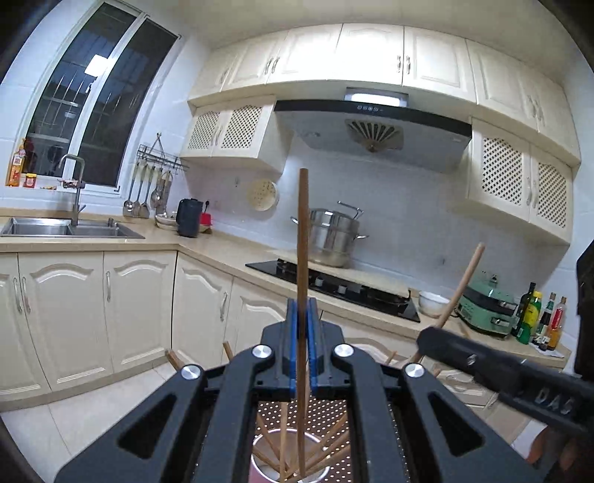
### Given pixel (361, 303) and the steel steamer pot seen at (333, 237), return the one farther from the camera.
The steel steamer pot seen at (333, 237)

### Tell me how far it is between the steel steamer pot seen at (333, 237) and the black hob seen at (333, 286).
Approx. 21.6 centimeters

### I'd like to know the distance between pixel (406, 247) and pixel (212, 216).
Approx. 134.6 centimeters

